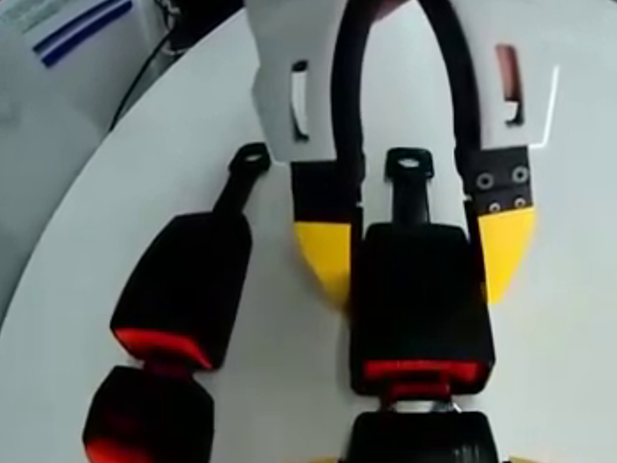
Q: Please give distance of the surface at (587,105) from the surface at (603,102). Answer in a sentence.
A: The surface at (603,102) lies at a distance from the surface at (587,105) of about 0.035 metres.
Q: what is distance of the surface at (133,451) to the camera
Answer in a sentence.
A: By my estimate, the surface at (133,451) is 0.106 metres from the camera.
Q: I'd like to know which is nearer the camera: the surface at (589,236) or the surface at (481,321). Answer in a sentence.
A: Between the surface at (589,236) and the surface at (481,321), the one more in the foreground is the surface at (481,321).
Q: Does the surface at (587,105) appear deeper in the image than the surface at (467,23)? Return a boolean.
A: true
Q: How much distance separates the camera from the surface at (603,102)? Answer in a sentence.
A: The z-distance from the camera to the surface at (603,102) is 0.279 metres.
